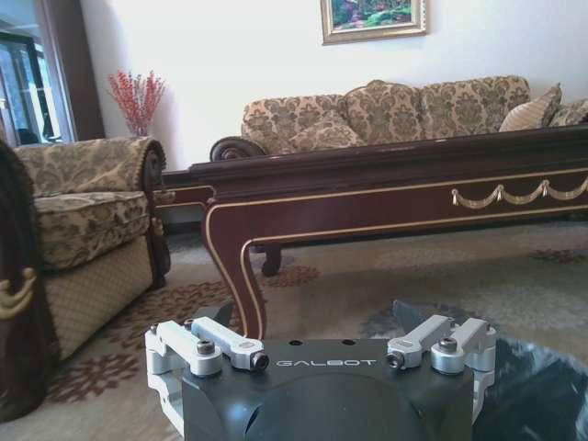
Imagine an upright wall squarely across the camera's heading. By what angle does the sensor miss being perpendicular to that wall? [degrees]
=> 81 degrees.
